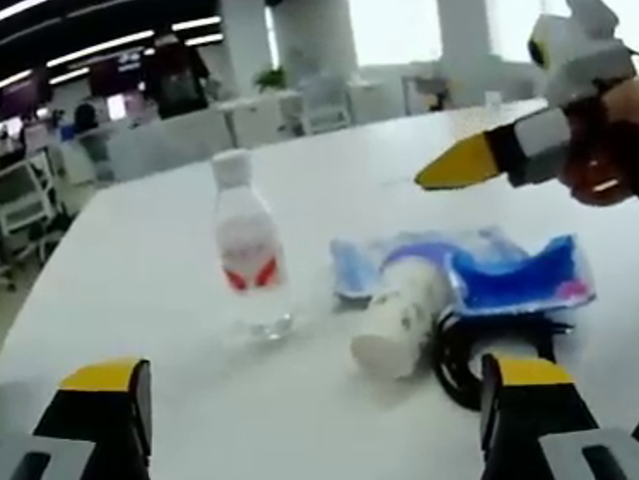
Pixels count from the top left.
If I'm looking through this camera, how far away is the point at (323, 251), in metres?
Looks like 0.484 metres.
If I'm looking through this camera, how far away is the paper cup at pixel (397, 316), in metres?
Looks like 0.262 metres.
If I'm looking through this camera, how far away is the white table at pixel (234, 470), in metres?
Looks like 0.214 metres.
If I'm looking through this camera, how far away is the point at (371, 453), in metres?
Looks like 0.218 metres.
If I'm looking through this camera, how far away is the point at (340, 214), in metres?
Looks like 0.584 metres.
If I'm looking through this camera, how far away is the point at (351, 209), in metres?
Looks like 0.601 metres.
